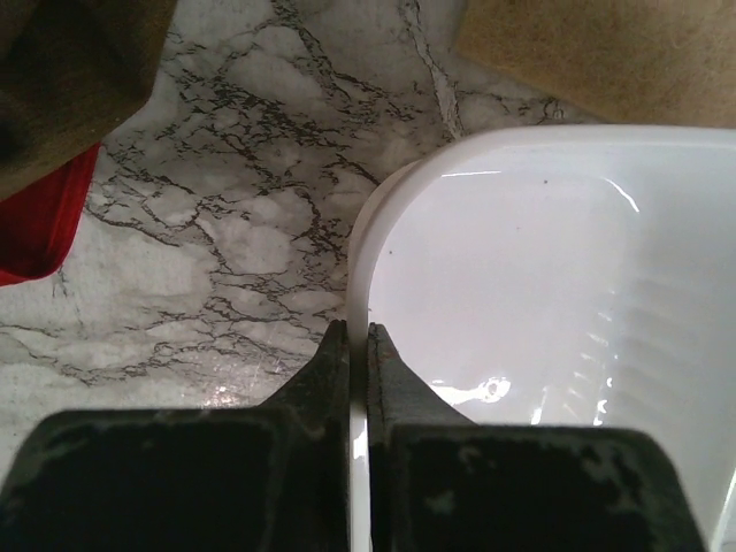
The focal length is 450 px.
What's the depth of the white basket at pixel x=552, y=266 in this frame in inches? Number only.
8.1

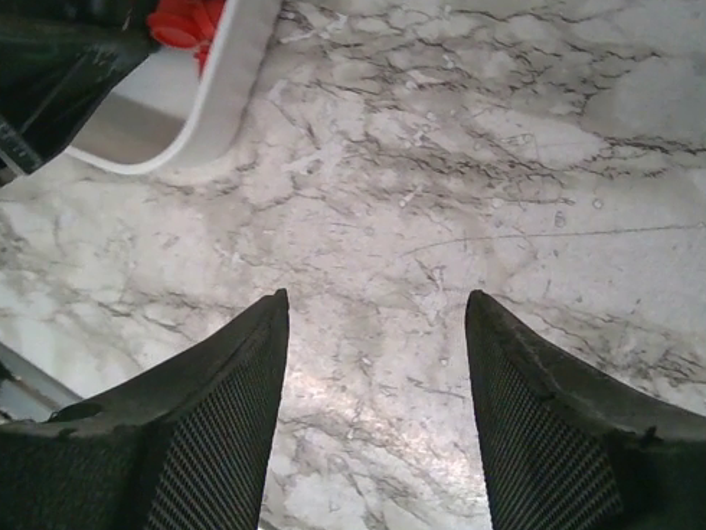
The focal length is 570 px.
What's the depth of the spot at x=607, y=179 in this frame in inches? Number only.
11.9

